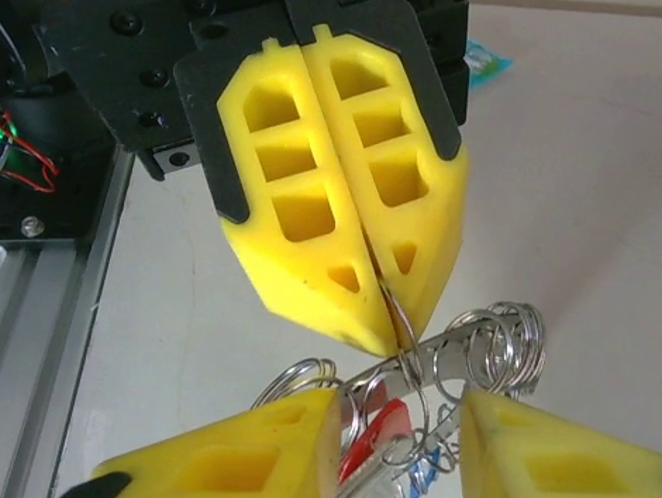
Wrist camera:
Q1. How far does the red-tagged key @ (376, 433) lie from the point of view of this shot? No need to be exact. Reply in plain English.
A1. 10 centimeters from the camera.

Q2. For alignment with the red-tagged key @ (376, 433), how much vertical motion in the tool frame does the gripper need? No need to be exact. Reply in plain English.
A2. Nudge it 1 centimeter down.

